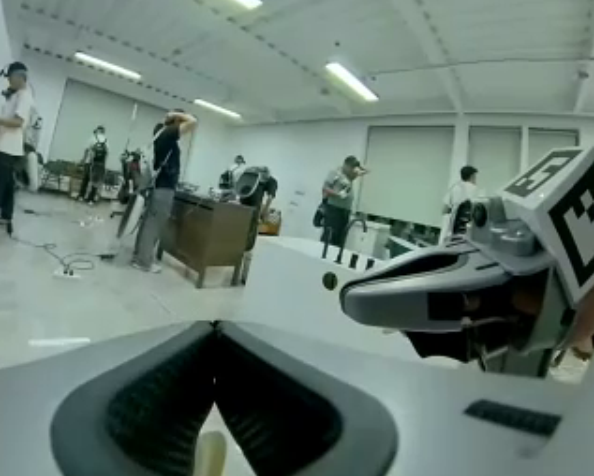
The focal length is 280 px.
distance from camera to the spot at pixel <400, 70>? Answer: 3.50 m.
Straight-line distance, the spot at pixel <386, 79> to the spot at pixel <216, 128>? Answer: 3.09 m.
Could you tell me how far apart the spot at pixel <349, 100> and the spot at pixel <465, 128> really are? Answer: 1.98 m.
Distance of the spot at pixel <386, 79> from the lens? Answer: 3.87 m.
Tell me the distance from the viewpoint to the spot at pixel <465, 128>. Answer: 4.35 m.
